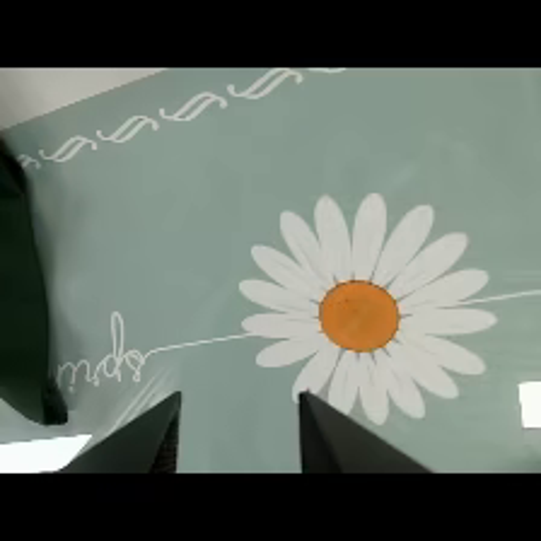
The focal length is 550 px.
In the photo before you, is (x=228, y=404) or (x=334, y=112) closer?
(x=334, y=112)

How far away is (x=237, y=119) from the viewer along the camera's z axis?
252 mm

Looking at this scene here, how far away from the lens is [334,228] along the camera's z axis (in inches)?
10.30

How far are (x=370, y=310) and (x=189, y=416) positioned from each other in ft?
0.423

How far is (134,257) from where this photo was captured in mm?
297

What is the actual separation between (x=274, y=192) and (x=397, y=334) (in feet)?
0.308

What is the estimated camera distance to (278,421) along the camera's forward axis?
1.042ft

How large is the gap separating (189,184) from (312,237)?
0.215ft

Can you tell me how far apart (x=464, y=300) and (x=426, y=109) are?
0.294 feet

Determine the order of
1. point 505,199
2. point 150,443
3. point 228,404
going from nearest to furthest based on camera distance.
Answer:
point 150,443 < point 505,199 < point 228,404

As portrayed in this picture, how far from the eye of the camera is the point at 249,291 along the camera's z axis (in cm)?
28.7

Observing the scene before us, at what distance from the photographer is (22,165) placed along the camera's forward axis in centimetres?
29.1

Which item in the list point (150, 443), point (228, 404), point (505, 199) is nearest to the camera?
point (150, 443)

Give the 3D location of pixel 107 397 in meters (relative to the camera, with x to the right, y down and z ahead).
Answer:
(-0.079, 0.060, 0.345)

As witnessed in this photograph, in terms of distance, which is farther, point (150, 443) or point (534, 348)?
point (534, 348)

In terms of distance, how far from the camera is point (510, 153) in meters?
0.232

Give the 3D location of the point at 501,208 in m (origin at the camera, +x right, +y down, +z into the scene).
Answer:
(0.116, -0.040, 0.241)

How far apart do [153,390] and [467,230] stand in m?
0.194

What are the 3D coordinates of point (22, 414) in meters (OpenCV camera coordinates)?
(-0.137, 0.073, 0.360)

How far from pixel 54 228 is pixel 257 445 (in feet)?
0.560

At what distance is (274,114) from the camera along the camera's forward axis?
9.76 inches

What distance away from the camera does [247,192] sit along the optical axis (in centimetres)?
26.5

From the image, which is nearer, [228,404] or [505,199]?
[505,199]
